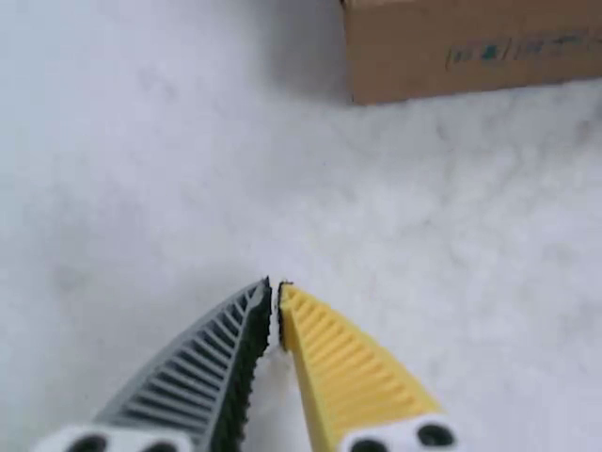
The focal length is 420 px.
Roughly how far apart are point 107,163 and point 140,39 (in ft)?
0.238

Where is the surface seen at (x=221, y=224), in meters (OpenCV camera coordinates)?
(-0.034, -0.001, 0.179)

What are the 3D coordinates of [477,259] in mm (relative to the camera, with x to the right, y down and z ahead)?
(61, 11, 149)

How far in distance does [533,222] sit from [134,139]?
177 mm

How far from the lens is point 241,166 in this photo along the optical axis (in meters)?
0.187

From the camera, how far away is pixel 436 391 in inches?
5.40

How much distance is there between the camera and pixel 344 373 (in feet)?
0.309

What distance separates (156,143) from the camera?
203 mm

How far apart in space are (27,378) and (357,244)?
146 mm

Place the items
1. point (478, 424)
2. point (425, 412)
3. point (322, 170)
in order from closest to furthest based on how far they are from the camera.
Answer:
point (425, 412), point (478, 424), point (322, 170)

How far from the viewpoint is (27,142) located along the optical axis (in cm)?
22.4

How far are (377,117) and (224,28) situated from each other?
0.329 ft

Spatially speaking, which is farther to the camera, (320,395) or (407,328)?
(407,328)

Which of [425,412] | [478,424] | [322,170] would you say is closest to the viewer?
[425,412]

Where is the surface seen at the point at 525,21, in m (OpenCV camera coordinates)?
(0.064, -0.059, 0.121)

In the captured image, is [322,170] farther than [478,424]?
Yes

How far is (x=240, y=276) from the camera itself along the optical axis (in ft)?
0.552

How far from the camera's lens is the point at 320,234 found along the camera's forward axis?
167 millimetres

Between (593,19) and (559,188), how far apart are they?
0.056 metres

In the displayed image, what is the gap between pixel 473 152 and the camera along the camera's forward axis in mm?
163

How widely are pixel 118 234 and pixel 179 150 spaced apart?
47 mm

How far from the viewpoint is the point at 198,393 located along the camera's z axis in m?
0.087
